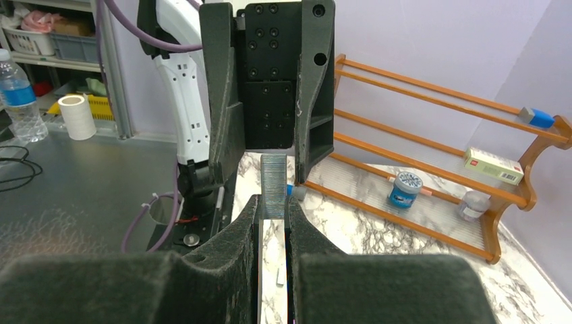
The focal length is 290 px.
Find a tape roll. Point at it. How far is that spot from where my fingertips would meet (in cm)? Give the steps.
Where the fingertips would meet: at (277, 201), depth ≈ 14.9 cm
Tape roll: at (74, 104), depth ≈ 73.6 cm
Forward = object depth - fingertip depth = 73.6 - 14.9 = 58.7 cm
Right of the fingertips ≈ -53.6 cm
Down from the fingertips ≈ -17.0 cm
Distance = sqrt(forward^2 + right^2 + down^2) = sqrt(58.7^2 + (-53.6)^2 + (-17.0)^2) = 81.3 cm
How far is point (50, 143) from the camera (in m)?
0.744
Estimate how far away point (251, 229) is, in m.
0.099
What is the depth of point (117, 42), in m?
0.688
